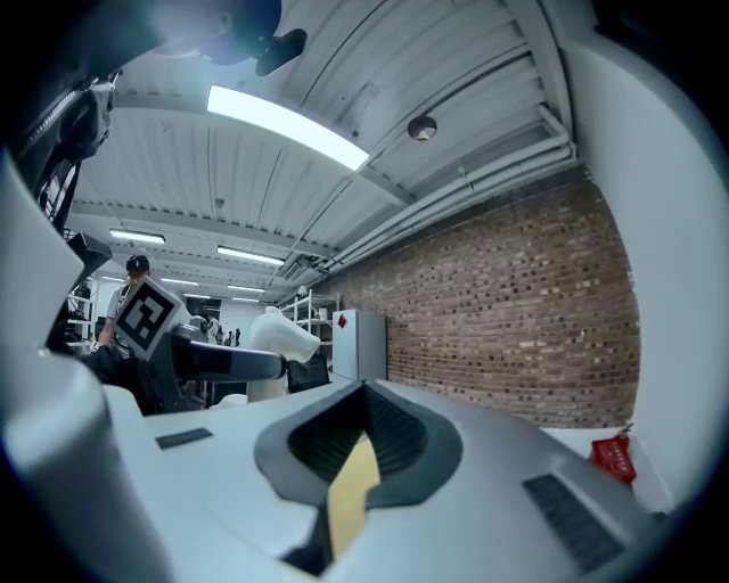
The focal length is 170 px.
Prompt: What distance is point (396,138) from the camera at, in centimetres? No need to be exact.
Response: 118 cm

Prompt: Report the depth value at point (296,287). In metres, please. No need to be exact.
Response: 4.67 m

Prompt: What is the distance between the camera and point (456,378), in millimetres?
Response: 1499 mm

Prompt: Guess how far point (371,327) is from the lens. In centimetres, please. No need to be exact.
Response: 208 cm

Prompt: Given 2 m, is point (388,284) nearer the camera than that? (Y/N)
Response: N

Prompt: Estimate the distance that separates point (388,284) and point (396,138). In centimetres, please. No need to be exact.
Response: 170 cm

